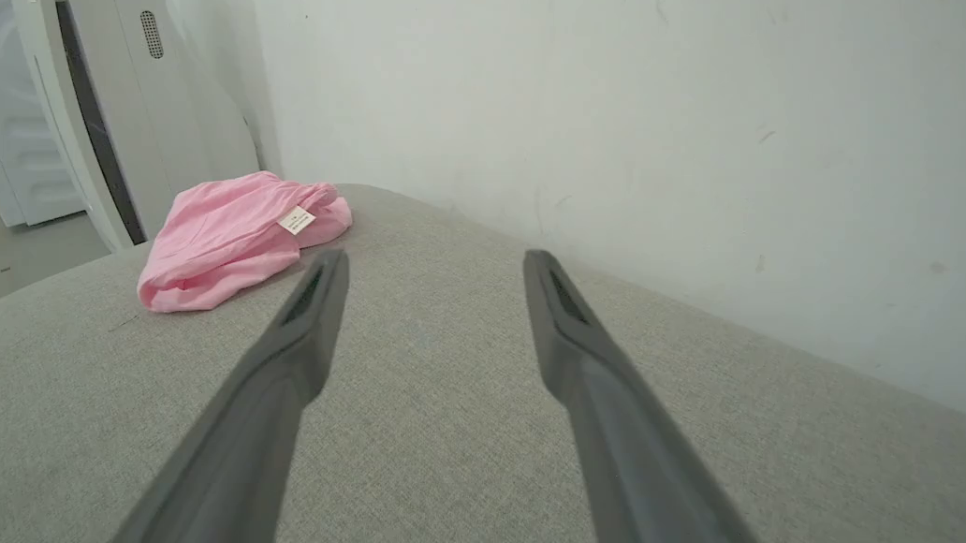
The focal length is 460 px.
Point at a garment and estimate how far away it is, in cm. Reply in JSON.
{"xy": [231, 239], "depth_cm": 39.9}
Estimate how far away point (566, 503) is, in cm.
21.6
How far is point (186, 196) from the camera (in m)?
0.457
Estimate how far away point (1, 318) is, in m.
0.393
